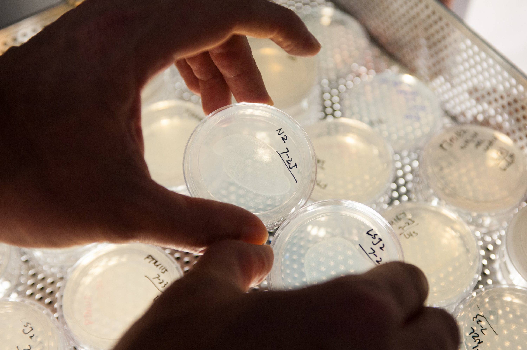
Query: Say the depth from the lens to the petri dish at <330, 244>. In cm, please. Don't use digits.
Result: twenty-two centimetres
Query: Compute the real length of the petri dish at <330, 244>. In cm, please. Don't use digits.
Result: five centimetres
